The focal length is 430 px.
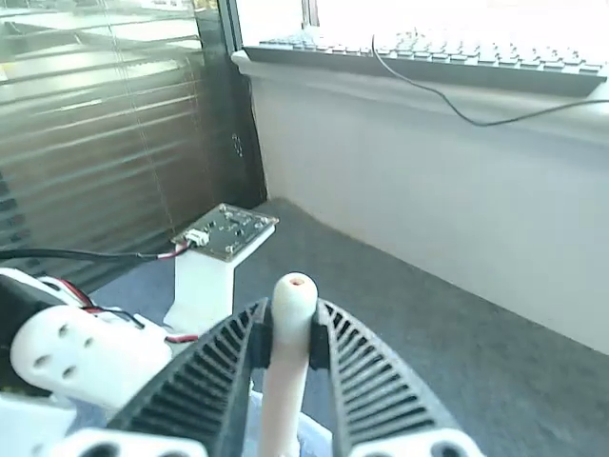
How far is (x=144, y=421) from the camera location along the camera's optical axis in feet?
0.262

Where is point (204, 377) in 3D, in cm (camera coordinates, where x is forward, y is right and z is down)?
(9.4, -2.5, 3.2)

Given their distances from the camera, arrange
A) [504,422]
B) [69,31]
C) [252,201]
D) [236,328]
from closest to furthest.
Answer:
[236,328] < [504,422] < [69,31] < [252,201]

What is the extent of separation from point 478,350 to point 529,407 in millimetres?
77

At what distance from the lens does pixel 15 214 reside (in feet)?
1.801

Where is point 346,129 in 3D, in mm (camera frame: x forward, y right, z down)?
(589, 41, -137)

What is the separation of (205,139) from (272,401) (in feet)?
2.023

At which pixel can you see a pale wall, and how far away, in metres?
[457,210], 0.526 metres

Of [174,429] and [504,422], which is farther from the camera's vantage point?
[504,422]

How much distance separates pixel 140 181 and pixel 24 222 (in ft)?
0.515

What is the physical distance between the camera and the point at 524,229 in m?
0.475

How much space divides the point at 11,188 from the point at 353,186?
446mm

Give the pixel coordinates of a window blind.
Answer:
(106, 133)

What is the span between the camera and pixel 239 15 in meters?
0.643

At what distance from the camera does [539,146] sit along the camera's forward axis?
1.376 ft

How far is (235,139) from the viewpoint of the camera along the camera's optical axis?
731 millimetres

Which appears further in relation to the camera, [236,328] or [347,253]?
[347,253]

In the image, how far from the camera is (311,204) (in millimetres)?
726

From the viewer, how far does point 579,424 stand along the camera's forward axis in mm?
411
